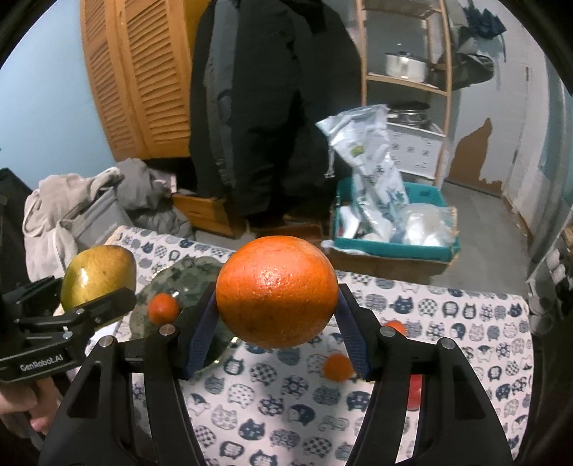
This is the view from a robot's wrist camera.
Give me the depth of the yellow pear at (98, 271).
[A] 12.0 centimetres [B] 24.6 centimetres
A
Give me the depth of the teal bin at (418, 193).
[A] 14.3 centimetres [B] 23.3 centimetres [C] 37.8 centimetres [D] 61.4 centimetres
D
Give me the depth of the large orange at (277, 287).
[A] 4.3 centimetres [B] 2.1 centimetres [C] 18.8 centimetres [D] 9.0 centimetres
D
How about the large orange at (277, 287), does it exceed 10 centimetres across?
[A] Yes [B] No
B
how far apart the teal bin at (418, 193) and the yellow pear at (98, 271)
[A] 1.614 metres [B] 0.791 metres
B
